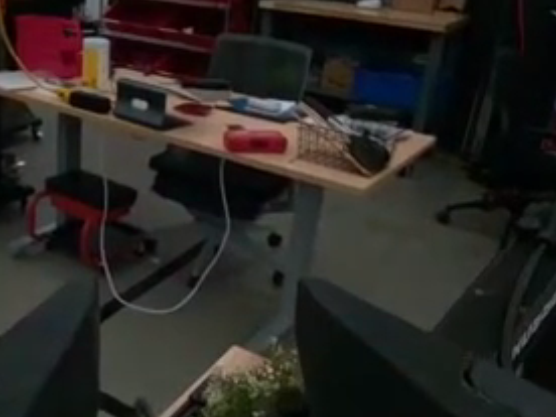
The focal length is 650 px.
1. Find the distance between the point at (57, 218) and the camera.
1: 2.15 metres
2: 3.05 metres
2
2. Camera distance of the point at (516, 186)?
1: 4.15 metres
2: 7.07 metres
3: 1.42 metres
4: 2.43 metres
1
3. The point at (472, 47) or the point at (144, 262): which one is nearer the camera?
1: the point at (472, 47)
2: the point at (144, 262)
2
4. Please report the distance between the lens and the point at (9, 25).
1: 2.83 metres
2: 5.94 metres
1
